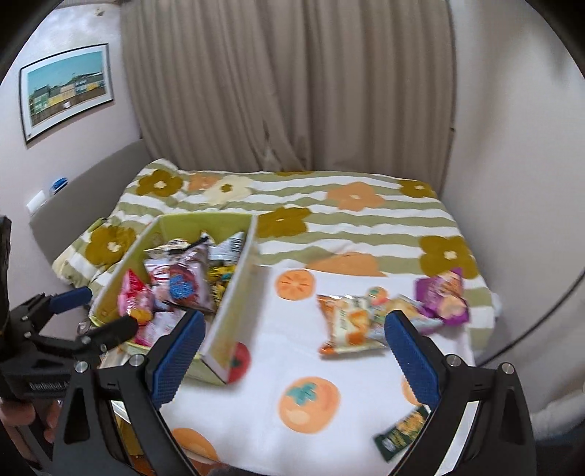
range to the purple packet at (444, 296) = 31 cm
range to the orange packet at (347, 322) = 33 cm
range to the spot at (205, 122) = 126 cm
